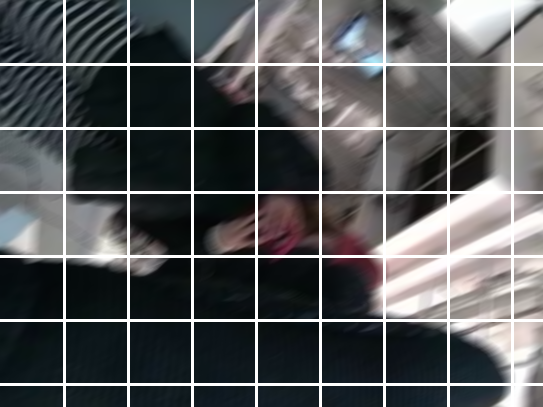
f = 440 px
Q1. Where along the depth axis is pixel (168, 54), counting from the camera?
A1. Looks like 91.5 centimeters.

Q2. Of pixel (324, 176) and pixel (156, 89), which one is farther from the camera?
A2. Pixel (324, 176) lies farther out.

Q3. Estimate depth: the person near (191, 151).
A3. About 92.9 centimeters from the camera.

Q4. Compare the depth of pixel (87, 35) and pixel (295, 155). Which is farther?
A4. Pixel (295, 155) is deeper.

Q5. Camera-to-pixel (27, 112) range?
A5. 91.2 centimeters or so.

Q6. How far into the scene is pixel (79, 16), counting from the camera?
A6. I'd say 85.6 centimeters.

